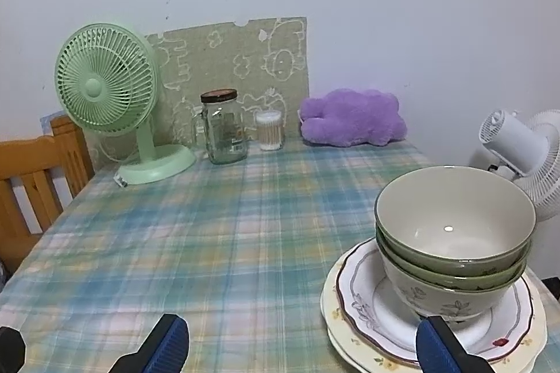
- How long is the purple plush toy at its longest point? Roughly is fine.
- That's around 212 mm.
